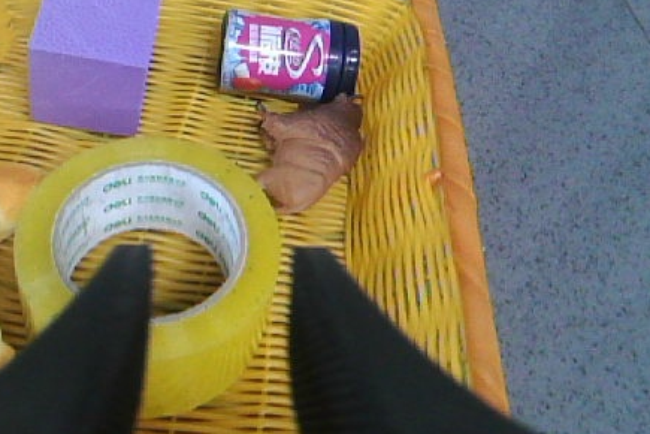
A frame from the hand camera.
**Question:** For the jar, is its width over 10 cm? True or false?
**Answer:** false

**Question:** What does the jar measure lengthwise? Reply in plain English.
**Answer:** The longest visible dimension of the jar is 7.9 cm.

